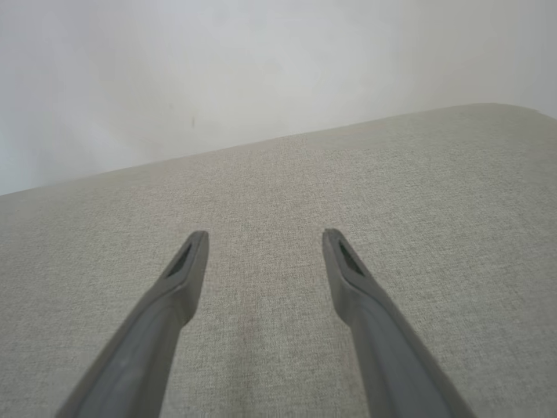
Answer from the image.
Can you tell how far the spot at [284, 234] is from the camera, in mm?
The spot at [284, 234] sits about 217 mm away.

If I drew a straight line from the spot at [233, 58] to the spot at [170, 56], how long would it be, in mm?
Roughly 103 mm in a straight line.

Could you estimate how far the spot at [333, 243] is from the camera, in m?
0.098 m, roughly.

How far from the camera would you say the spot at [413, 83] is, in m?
I'd say 0.506 m.

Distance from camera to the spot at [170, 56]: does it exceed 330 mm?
yes

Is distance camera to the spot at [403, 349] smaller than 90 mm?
yes

